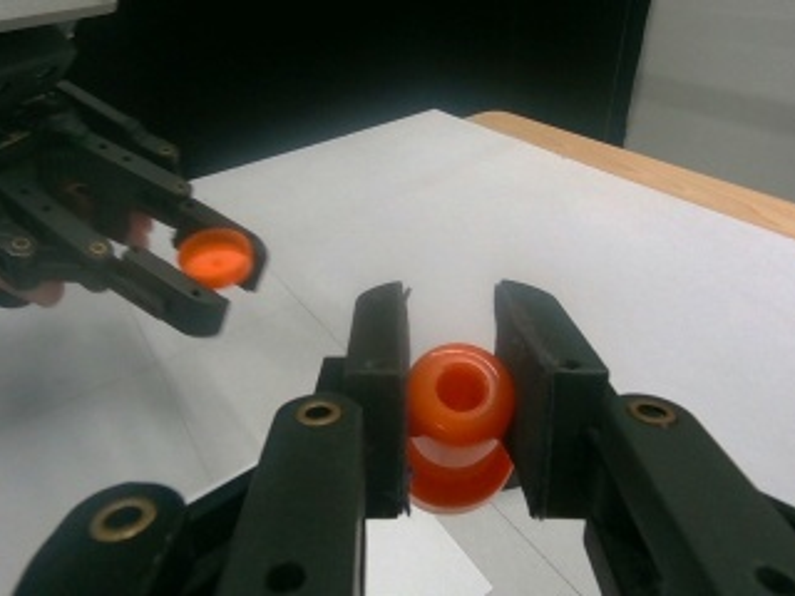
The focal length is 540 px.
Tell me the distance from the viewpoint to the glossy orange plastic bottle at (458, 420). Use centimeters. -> Close to 8.8cm.
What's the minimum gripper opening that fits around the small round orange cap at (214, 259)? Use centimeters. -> Somewhere near 2.8cm.
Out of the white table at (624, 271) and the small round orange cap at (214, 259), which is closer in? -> Going with the small round orange cap.
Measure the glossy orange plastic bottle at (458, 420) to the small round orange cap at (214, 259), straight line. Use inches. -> Roughly 5.5in in a straight line.
